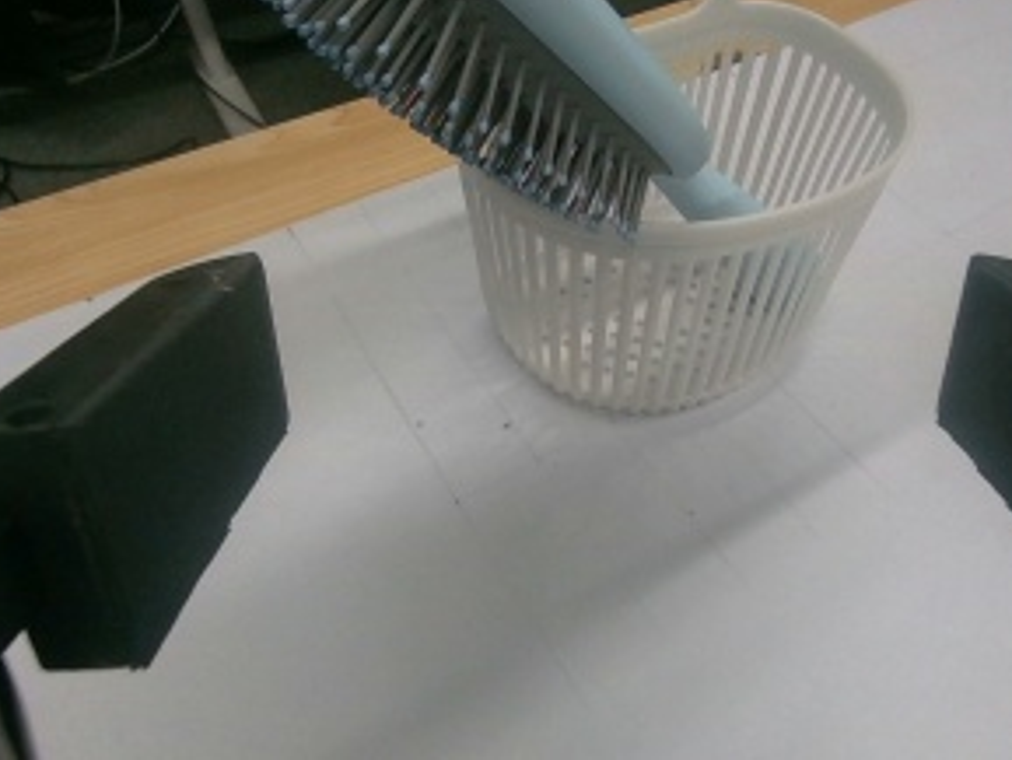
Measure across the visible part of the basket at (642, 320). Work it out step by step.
Real size ≈ 15.4 cm
Edge pixels: (518, 360), (853, 42)
Size in the image = √((853 − 518)² + (360 − 42)²) = 462 px
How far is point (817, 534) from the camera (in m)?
0.238
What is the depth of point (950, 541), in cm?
23.9
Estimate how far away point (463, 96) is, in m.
0.137
